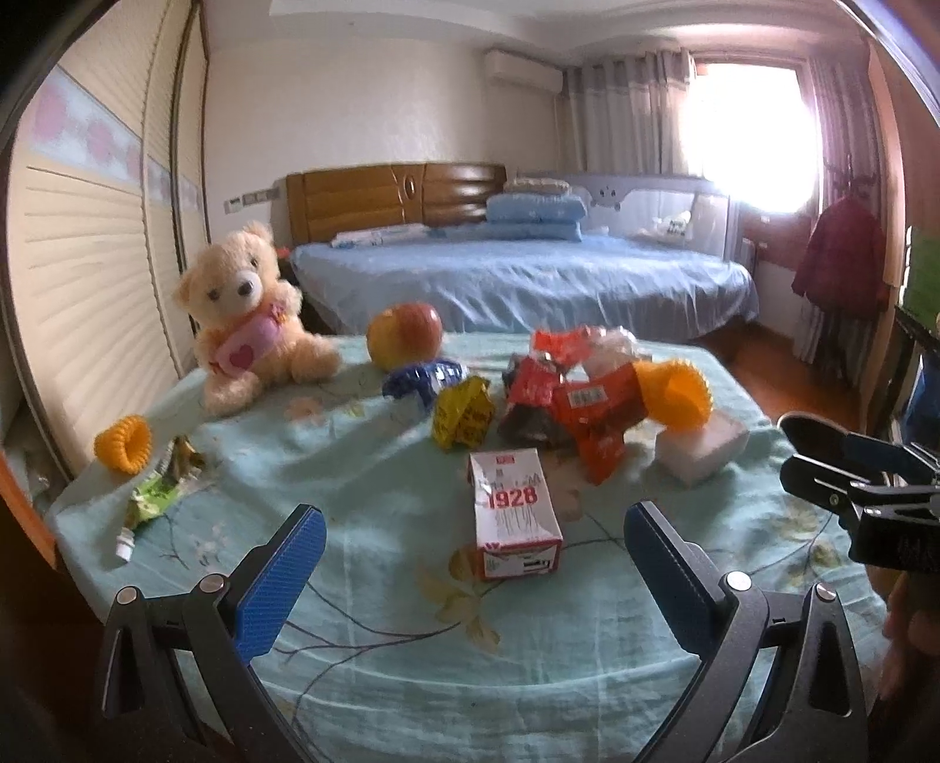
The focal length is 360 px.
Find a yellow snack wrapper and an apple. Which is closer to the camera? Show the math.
Yellow snack wrapper: at (465, 409), depth ≈ 28.7 cm
Apple: at (403, 335), depth ≈ 39.6 cm
Depths: 28.7 < 39.6
Closer to the camera: yellow snack wrapper
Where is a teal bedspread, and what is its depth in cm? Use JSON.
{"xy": [403, 661], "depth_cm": 14.8}
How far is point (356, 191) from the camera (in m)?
2.054
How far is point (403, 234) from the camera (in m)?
2.014
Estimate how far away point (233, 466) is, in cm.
27.3
